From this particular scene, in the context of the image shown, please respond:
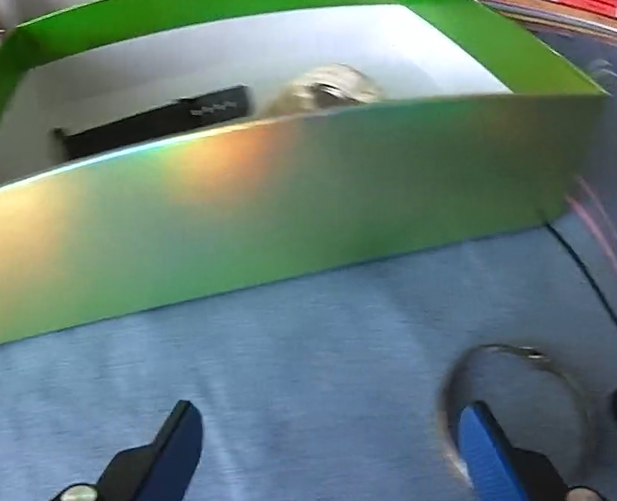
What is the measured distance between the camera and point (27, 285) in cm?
14.2

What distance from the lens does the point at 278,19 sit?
11.34 inches

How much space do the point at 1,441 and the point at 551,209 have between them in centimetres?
24.8

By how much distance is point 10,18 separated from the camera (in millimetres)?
394

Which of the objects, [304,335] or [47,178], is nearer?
[47,178]

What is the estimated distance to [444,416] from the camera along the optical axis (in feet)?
0.463

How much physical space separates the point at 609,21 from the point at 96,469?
0.532 m

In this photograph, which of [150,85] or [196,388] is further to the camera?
[150,85]

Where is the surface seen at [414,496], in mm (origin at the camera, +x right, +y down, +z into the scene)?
(32, 74, 124)

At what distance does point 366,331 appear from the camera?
16.5 cm

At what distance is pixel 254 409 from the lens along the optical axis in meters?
0.146

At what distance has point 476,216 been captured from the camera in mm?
180

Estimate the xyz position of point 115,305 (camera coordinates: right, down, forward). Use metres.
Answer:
(-0.073, 0.020, 0.163)

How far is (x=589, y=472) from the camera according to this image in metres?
0.121

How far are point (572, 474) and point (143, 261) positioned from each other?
16.2 centimetres

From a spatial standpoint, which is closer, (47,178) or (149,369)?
(47,178)

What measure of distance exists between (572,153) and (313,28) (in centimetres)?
20.5

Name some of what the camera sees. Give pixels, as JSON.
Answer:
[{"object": "pale bracelet", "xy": [328, 85]}]
